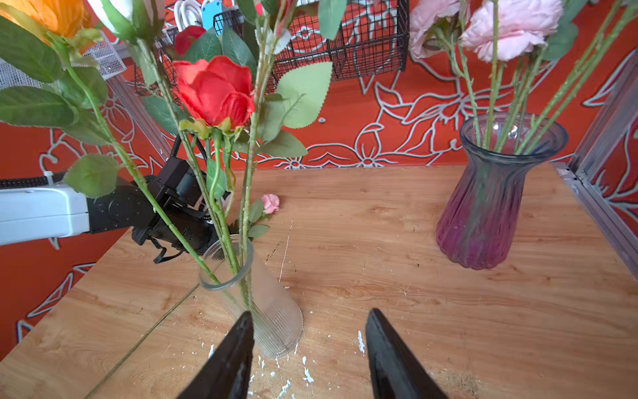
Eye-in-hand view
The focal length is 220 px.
**Question:** With respect to the gripper's fingertips, which is closer: the red rose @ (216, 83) or the orange flower @ (63, 15)?
**Answer:** red rose

**Question:** Looking at this photo, which direction (right or left) should the gripper shift to avoid the purple vase?
**Answer:** left

**Question:** Which lateral direction in the image, right or left, should the pink flower @ (528, 18) be shifted to align with the gripper?
**Answer:** left

**Question:** Destination is the purple vase. Moving the red rose there: closer to the camera or farther from the camera?
**Answer:** farther

